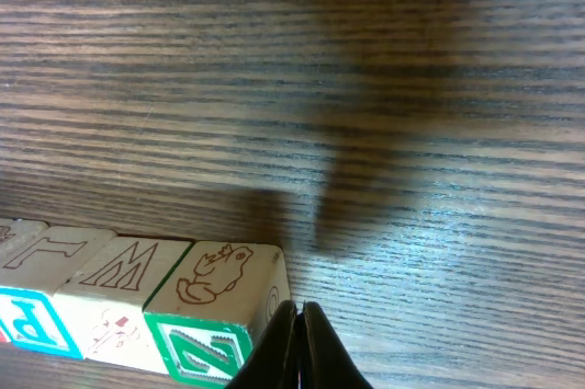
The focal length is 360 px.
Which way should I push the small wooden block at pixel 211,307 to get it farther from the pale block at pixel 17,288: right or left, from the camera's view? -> right
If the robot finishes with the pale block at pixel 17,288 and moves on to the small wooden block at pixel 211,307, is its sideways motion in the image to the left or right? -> right
